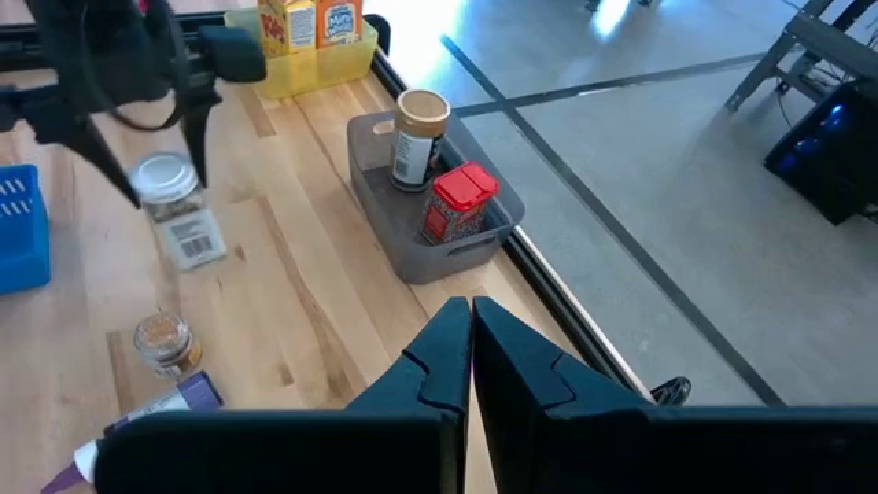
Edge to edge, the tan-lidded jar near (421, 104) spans 1.9 inches.
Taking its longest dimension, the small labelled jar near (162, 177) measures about 4.0 inches.
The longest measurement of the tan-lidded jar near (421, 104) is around 4.6 inches.
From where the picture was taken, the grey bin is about 17.5 inches away.
